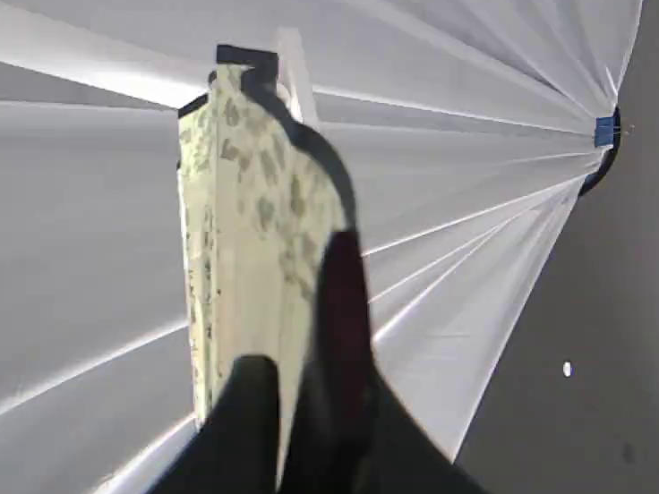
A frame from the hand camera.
Along the camera's viewing axis, the surface at (x=239, y=395) is 0.3ft out.
The distance between the lens and the surface at (x=163, y=1) is 4.0ft.
The distance between the camera and the surface at (x=399, y=319) comes out to 5.2ft.
Measured point to point, the surface at (x=501, y=424) and the surface at (x=349, y=344) are 15.1ft apart.
As for the surface at (x=501, y=424) and the surface at (x=349, y=344), the farther away is the surface at (x=501, y=424).
